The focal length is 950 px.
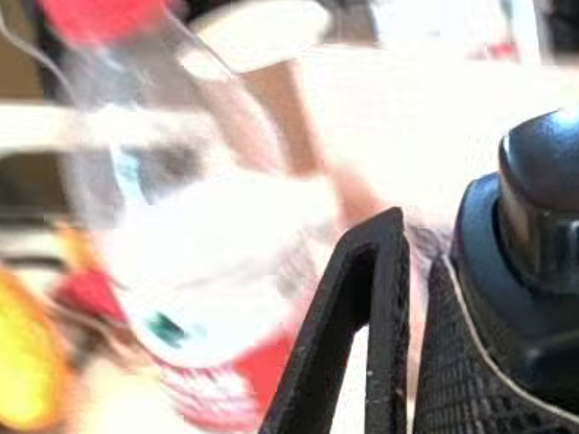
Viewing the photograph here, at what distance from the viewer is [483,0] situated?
0.438 metres

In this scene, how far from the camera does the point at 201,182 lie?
0.956 feet

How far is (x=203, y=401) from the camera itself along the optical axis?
11.91 inches

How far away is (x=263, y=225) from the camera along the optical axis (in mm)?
286

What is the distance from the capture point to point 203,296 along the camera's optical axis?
0.931ft

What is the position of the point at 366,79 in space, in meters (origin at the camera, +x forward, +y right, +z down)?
(0.297, 0.025, -0.043)

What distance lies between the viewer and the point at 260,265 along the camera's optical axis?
11.12 inches

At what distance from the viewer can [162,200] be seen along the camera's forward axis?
291 millimetres

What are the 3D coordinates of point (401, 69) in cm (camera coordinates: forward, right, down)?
(28.8, 3.5, -4.5)

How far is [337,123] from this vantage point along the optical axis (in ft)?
1.025

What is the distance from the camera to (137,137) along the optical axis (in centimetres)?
29.0
